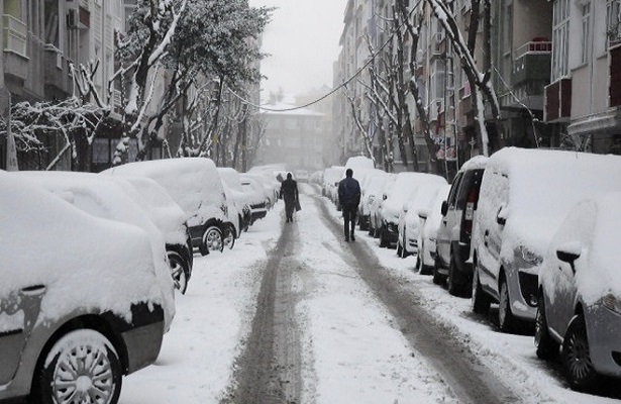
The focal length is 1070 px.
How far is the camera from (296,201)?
4275 centimetres

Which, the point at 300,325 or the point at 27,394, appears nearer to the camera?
the point at 27,394

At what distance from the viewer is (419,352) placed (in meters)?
10.2

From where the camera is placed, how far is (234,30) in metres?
37.3

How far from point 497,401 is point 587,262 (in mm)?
1465

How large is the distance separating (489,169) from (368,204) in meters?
21.2

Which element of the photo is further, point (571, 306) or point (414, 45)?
point (414, 45)

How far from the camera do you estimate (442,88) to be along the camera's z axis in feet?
188

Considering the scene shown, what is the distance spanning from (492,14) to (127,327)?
110 feet

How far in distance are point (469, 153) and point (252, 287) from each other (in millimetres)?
30937

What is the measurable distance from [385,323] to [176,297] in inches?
140

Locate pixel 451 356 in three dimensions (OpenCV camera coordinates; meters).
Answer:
(1.35, 1.47, 10.16)

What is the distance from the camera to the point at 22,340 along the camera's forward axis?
655cm

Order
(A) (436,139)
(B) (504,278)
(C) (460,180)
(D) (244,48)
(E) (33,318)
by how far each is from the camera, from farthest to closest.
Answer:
1. (A) (436,139)
2. (D) (244,48)
3. (C) (460,180)
4. (B) (504,278)
5. (E) (33,318)

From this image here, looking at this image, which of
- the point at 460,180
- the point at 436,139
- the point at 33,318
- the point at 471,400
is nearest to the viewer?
the point at 33,318

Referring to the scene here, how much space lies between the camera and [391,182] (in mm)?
30031

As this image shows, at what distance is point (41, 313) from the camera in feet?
21.8

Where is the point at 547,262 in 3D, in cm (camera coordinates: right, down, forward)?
(225, 57, 1008)

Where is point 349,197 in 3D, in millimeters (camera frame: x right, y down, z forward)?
(1032, -119, 27922)

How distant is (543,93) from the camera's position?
3039 centimetres

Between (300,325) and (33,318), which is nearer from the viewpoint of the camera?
(33,318)

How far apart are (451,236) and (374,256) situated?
8.06 metres

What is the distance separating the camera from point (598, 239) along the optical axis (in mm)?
8781
